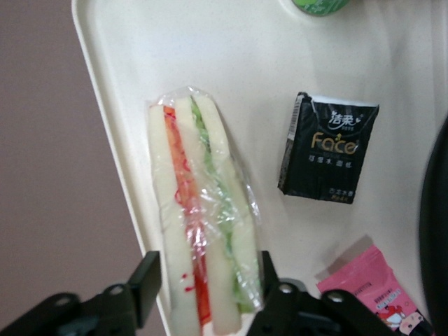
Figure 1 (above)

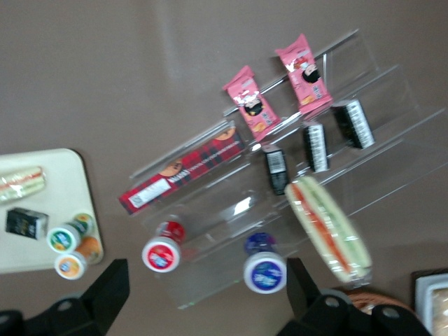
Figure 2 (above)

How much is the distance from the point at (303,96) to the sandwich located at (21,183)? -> 602 mm
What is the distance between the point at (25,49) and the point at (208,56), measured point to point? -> 357 mm
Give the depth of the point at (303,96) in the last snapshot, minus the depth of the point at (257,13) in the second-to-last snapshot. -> 282 mm
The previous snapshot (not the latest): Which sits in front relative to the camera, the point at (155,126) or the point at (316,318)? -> The point at (316,318)
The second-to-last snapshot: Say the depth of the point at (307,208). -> 215 mm
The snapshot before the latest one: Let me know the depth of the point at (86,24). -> 184 mm
